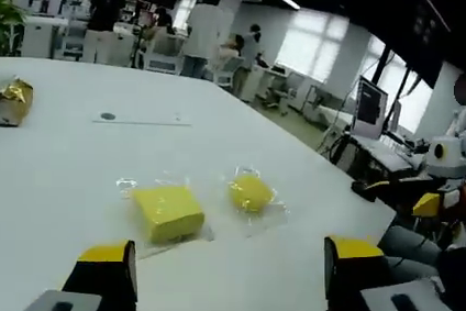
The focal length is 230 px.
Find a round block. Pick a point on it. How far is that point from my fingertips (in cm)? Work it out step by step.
Where the fingertips would meet: pixel (226, 224), depth ≈ 12.4 cm
Round block: pixel (251, 191), depth ≈ 40.8 cm
Ahead = object depth − fingertip depth = 40.8 − 12.4 = 28.4 cm
Right of the fingertips ≈ 3.9 cm
Down from the fingertips ≈ 5.1 cm
Total distance = √(ahead² + right² + down²) = √(28.4² + 3.9² + 5.1²) = 29.1 cm
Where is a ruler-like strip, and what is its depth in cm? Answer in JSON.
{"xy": [141, 119], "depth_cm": 59.9}
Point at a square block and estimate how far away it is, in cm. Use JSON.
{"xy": [166, 212], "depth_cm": 28.8}
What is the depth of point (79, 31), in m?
2.294
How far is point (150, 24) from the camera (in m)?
3.062
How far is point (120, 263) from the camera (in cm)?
8.1
